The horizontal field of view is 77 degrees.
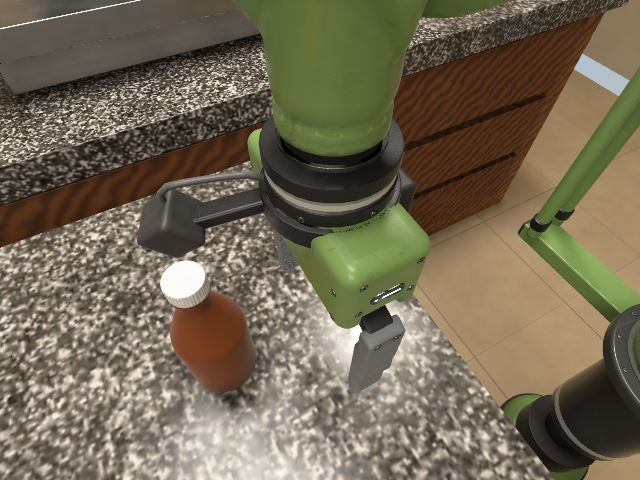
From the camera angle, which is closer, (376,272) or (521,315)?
(376,272)

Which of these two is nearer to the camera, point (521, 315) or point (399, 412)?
point (399, 412)

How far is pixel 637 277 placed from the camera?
1.59 meters

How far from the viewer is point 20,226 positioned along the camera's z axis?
0.73 meters

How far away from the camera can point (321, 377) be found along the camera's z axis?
1.439 feet

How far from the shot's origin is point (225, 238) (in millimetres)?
551

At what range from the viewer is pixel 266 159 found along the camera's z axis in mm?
166

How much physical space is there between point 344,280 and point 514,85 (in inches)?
49.13

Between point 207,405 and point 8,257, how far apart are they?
1.142 feet

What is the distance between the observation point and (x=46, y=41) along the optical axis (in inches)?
25.63

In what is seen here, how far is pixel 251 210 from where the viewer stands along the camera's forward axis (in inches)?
7.51

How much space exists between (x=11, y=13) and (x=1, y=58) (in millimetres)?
74

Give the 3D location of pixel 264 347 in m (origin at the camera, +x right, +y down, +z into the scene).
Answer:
(-0.064, 0.123, 0.458)

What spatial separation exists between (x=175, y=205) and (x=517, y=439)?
16.03 inches

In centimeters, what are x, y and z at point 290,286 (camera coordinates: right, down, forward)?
(-3.7, 5.9, 50.6)

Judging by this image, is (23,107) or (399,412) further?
(23,107)

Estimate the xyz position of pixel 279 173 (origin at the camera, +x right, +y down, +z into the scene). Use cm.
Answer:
(-1.6, -2.7, 16.1)

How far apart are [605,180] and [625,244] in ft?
1.27

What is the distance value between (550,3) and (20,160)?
3.922 feet

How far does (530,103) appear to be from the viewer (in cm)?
129.4

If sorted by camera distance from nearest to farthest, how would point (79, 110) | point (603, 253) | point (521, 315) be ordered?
point (79, 110), point (521, 315), point (603, 253)

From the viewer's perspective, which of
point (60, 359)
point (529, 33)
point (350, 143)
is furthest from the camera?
point (529, 33)

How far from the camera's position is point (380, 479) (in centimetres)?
38.2
